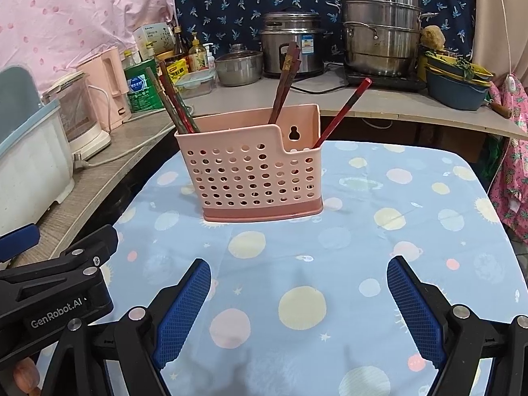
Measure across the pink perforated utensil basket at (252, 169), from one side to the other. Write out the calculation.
True size ≈ 15.9 cm
Opposite edges: (246, 111), (257, 221)
Apparent size = √((257 − 246)² + (221 − 111)²) = 111 px
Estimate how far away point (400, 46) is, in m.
0.642
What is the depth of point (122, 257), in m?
0.310
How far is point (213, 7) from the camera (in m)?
0.896
